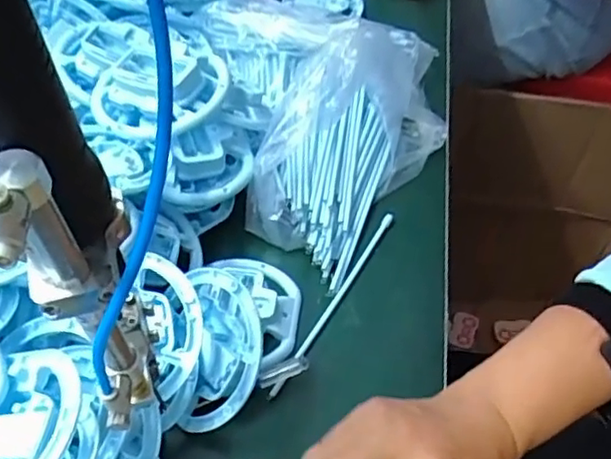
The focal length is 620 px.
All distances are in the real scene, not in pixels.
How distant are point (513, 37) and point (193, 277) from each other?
86.3cm

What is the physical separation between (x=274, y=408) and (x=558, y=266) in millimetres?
1128

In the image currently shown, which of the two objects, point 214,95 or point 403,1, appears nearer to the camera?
point 214,95

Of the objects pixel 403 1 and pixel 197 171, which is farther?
pixel 403 1

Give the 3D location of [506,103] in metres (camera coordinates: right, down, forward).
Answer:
(0.346, -0.206, 1.106)

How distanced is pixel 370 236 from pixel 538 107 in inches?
27.51

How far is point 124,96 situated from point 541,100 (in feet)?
2.684

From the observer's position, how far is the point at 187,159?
477mm

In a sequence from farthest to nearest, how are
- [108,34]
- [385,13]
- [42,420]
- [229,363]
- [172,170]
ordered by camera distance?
[385,13] → [108,34] → [172,170] → [229,363] → [42,420]

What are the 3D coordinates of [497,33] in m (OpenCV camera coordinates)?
(0.320, -0.314, 1.095)

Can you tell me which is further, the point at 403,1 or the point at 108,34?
the point at 403,1

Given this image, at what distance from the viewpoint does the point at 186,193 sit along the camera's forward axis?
0.480 m

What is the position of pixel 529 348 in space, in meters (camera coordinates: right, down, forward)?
(0.132, 0.070, 0.352)

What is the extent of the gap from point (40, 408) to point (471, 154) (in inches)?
39.54

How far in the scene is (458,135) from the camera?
1.160 metres

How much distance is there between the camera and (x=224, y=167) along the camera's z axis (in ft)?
1.632

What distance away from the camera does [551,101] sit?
1096mm

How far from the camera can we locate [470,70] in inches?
43.18

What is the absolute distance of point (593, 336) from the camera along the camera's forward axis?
1.119ft

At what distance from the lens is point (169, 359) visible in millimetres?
389

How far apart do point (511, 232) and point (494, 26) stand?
418 mm

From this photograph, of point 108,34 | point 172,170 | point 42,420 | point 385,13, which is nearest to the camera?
point 42,420

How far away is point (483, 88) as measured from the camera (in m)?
1.097
